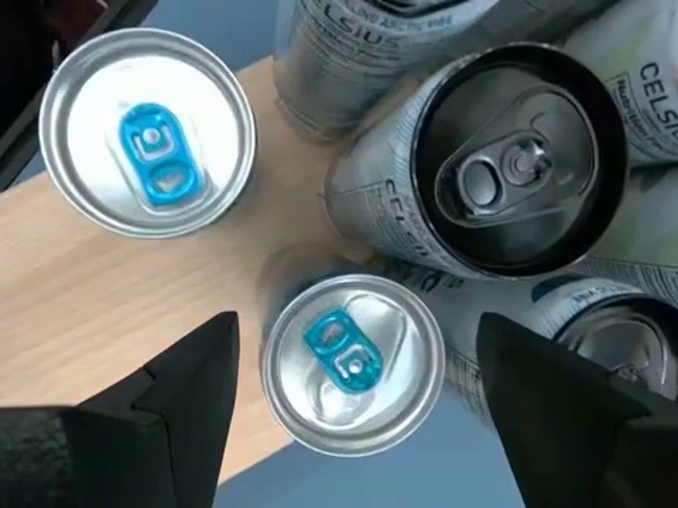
In gripper-forward terms, how far away is the newest can at x=675, y=54 from the tips? Answer in a sentence. Depth-wise, along the approach, the newest can at x=675, y=54 lies in front of the fingers by 2.9 centimeters.
Give the lateral move that would center the gripper on the newest can at x=675, y=54. Answer in a sentence. Measured sideways from the fingers, the position of the newest can at x=675, y=54 is 7.8 centimeters to the right.
